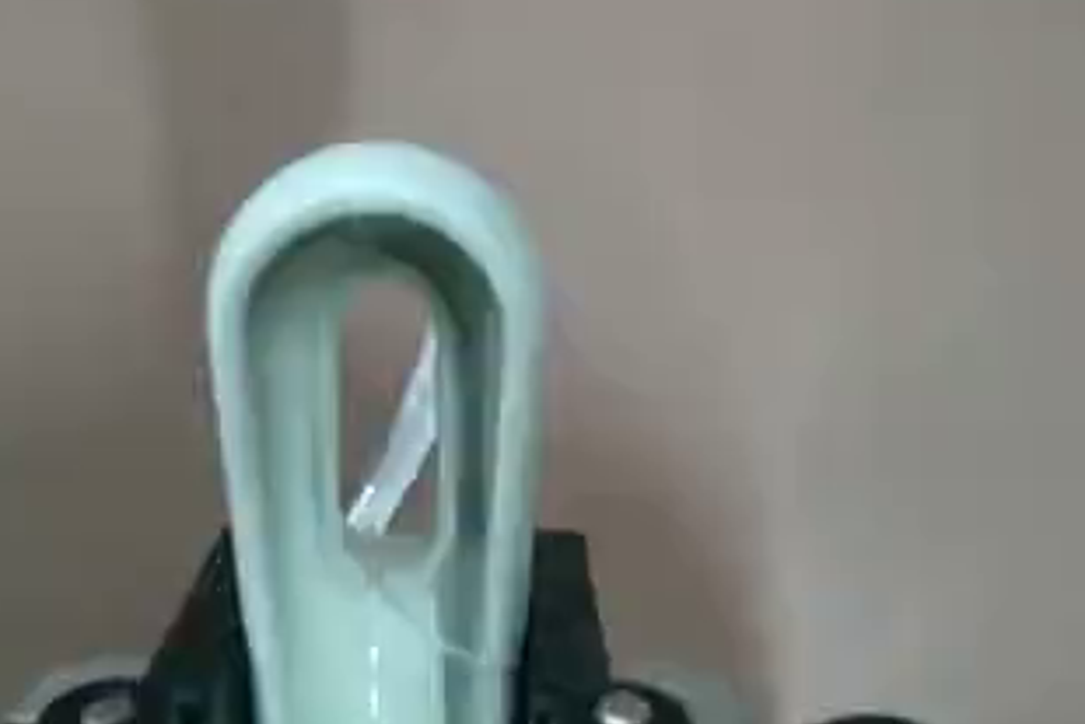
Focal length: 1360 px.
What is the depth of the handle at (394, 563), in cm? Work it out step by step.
True size: about 2.8 cm
Opposite edges: (239, 563), (526, 563)
Apparent size = 526 - 239 = 287 px
Depth = focal length * true size / apparent size = 1360 * 2.8 / 287 = 13.3 cm
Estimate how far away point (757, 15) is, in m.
0.29
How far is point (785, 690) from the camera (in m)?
0.31
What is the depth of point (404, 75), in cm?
28.4
